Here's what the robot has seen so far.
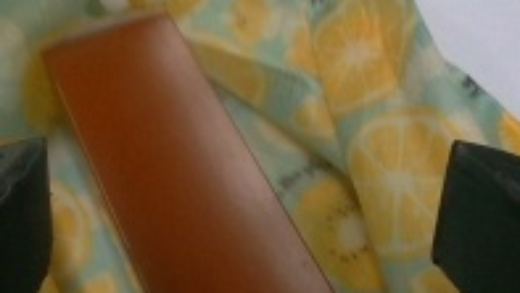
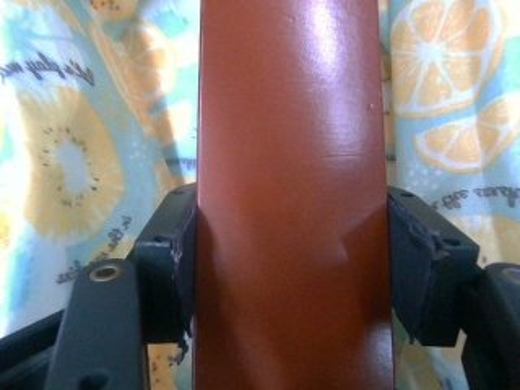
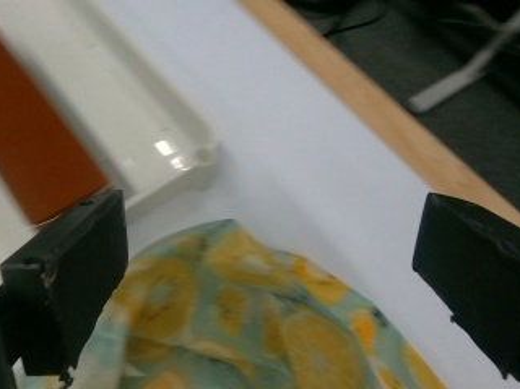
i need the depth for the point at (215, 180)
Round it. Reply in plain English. The distance from the camera to the point at (215, 180) comes out to 11in.
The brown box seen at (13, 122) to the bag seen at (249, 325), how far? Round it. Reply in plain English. Straight-line distance, the brown box seen at (13, 122) to the bag seen at (249, 325): 7in.
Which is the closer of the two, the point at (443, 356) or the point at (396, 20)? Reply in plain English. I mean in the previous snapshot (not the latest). Depth-wise, of the point at (443, 356) and the point at (396, 20), the nearer is the point at (443, 356).
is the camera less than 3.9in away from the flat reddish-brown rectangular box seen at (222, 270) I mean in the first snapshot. no
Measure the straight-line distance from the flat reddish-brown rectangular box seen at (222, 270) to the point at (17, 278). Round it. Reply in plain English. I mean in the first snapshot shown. distance from the flat reddish-brown rectangular box seen at (222, 270) to the point at (17, 278) is roughly 3in
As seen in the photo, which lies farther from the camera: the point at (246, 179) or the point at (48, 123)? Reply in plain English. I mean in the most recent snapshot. From the camera's viewpoint, the farther of the point at (246, 179) and the point at (48, 123) is the point at (246, 179).
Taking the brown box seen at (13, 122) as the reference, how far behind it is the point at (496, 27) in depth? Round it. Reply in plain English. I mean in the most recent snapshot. Seen from the camera, the point at (496, 27) lies further off than the brown box seen at (13, 122) by about 57in.
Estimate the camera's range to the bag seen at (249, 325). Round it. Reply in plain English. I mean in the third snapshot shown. Measured from the camera, the bag seen at (249, 325) is 8in away.
